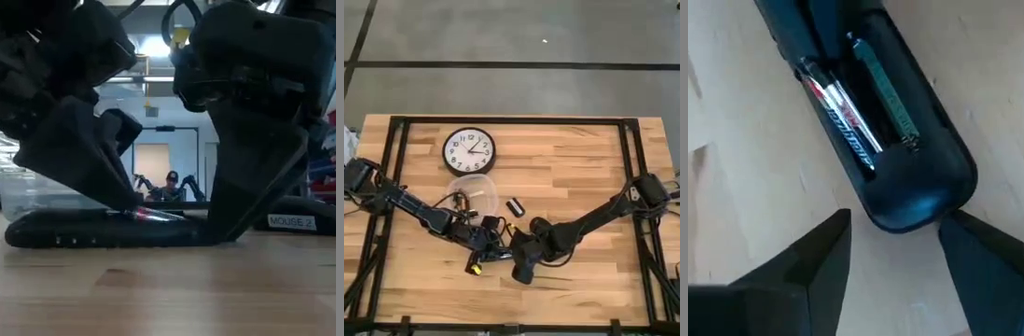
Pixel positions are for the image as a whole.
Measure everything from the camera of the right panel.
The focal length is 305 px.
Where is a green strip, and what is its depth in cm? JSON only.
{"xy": [888, 93], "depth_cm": 9.4}
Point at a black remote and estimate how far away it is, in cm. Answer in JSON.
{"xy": [883, 111], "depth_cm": 9.4}
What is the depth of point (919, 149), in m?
0.090
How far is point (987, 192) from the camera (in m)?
0.102
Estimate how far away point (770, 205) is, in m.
0.116
